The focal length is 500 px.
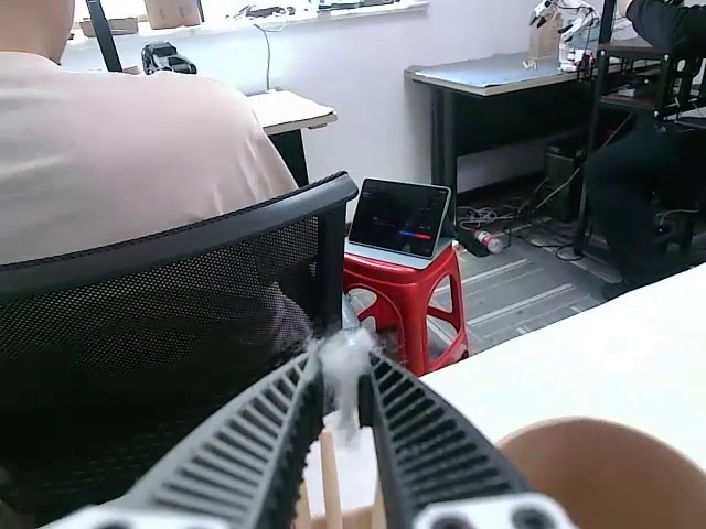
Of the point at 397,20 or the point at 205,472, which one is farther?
the point at 397,20

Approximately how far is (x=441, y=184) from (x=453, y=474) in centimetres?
240.9

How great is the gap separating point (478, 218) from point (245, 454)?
2.55 m

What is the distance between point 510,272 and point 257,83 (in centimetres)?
131.2

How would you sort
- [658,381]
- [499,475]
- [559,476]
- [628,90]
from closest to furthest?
[499,475] → [559,476] → [658,381] → [628,90]

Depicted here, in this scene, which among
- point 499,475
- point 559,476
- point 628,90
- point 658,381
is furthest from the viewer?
point 628,90

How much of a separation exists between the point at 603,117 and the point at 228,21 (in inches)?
59.42

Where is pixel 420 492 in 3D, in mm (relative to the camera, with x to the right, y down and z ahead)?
(11, 38, 85)

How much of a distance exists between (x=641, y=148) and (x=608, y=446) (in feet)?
5.93

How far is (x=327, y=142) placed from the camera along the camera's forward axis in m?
2.25

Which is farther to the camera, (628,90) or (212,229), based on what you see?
(628,90)

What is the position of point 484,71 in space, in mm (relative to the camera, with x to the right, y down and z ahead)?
(564, -841, 2160)

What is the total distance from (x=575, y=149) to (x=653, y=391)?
2217mm

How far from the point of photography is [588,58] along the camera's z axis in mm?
2008

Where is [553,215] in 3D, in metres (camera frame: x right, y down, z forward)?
(1.006, -0.254, 2.528)

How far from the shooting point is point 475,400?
450mm

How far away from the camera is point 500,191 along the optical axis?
8.997ft

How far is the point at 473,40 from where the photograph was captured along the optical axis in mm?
2363

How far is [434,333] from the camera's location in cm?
175.8

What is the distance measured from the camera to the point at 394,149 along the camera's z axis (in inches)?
94.21

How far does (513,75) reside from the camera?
202.4 centimetres

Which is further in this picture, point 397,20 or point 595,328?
point 397,20

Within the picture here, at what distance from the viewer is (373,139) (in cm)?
232.9
